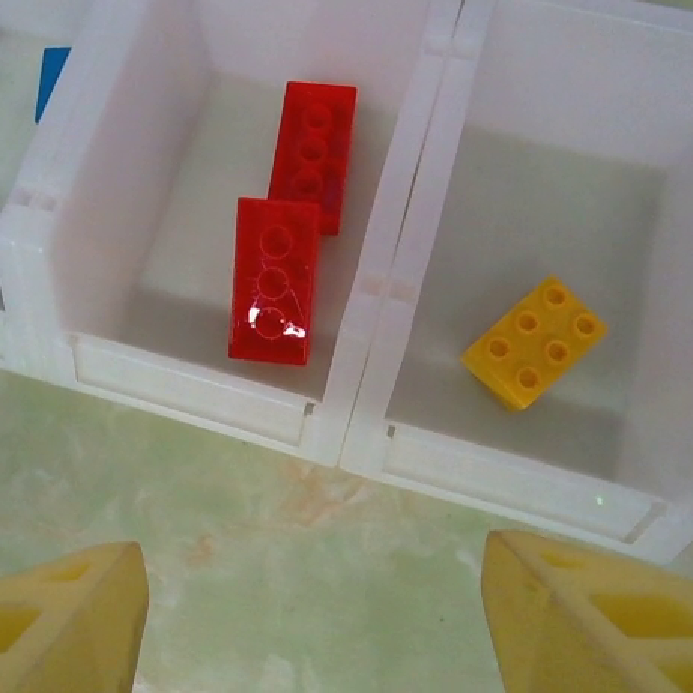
Q: If this image were rotated a full 360 degrees, on which side of the yellow brick seen at (540, 340) would the red rectangular plastic lego brick seen at (308, 172) be, left or right?
A: left
Q: If the robot visits the yellow brick seen at (540, 340) first and then the red rectangular plastic lego brick seen at (308, 172), which way does it travel between them, right or left?
A: left
Q: If something struck the white container seen at (614, 167) on its left as seen in the photo, would the white container seen at (614, 167) move toward the middle or the edge of the frame?
A: the edge
